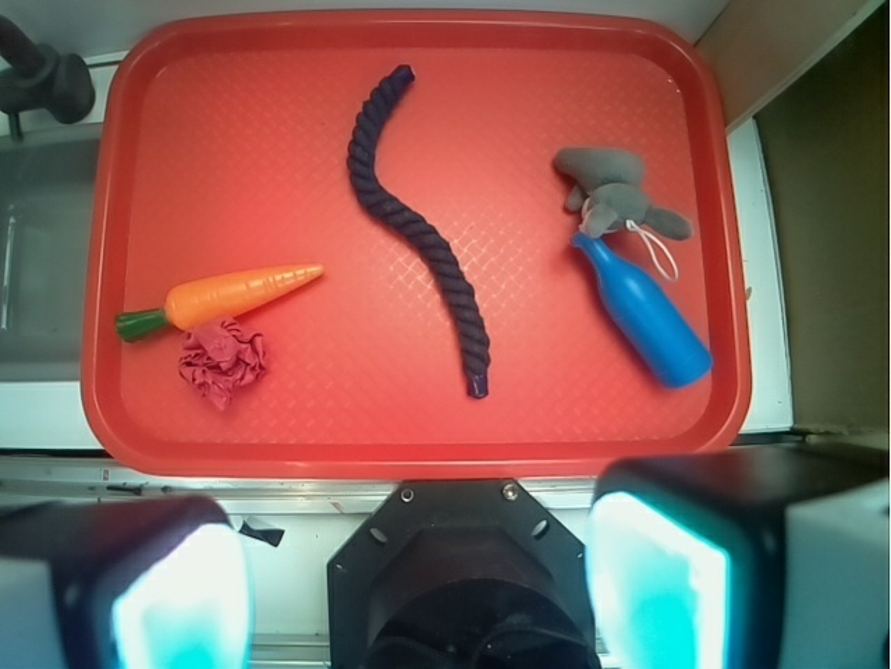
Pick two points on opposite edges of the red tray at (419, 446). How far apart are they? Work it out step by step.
Real span ≈ 40.5 cm
Opposite edges: (91, 245), (738, 245)
Span in pixels = 738 − 91 = 647 px
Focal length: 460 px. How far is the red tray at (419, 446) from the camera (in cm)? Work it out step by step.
Distance from the camera = focal length × real span ÷ span in pixels = 460 × 40.5 ÷ 647 = 28.8 cm
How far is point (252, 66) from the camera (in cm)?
29.9
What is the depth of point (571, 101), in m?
0.30
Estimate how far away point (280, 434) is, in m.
0.28
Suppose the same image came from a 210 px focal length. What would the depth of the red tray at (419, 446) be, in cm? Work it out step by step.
Distance from the camera = focal length × real span ÷ span in pixels = 210 × 40.5 ÷ 647 = 13.1 cm
